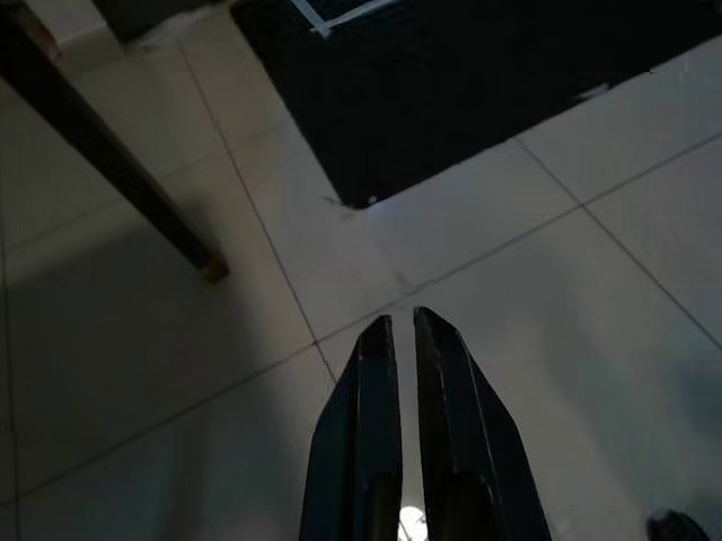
1. How much distance separates the camera from the spot at pixel (425, 316) in m?
approximately 0.101 meters
2. Camera-wise, the spot at pixel (402, 251) or the table leg seen at (126, 174), which is closer?
the table leg seen at (126, 174)
3. How long would a straight line from the spot at pixel (438, 156) to the table leg seen at (126, 174) be in m?
approximately 0.580 meters
